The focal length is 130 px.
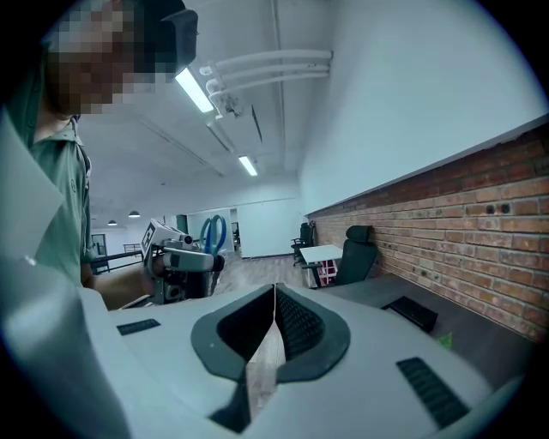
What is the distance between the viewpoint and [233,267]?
140.38 inches

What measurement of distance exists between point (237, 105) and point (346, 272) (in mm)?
2365

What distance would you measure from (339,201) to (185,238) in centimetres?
144.4

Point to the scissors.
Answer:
(213,233)

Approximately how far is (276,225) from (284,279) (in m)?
1.986

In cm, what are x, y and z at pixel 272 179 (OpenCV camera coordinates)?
(-17.3, -135.8, 414.3)

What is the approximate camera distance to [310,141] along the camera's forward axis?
2026 millimetres

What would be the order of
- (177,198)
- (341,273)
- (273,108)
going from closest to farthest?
(341,273) < (273,108) < (177,198)

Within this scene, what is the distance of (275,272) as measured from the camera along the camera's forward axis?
2961 mm

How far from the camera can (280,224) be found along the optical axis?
13.712ft

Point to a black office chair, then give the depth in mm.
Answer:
(355,249), 1078 mm

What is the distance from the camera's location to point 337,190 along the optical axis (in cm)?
136.8

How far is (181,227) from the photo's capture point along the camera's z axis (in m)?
4.150

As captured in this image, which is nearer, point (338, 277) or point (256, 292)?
point (256, 292)

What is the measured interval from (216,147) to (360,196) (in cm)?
305.9

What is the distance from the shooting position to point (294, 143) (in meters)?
2.624

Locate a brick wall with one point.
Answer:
(480, 214)

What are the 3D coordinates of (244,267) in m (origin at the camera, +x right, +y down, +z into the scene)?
(-0.928, 1.309, 3.512)

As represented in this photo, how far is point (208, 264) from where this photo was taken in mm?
168

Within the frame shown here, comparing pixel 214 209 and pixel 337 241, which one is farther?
pixel 214 209
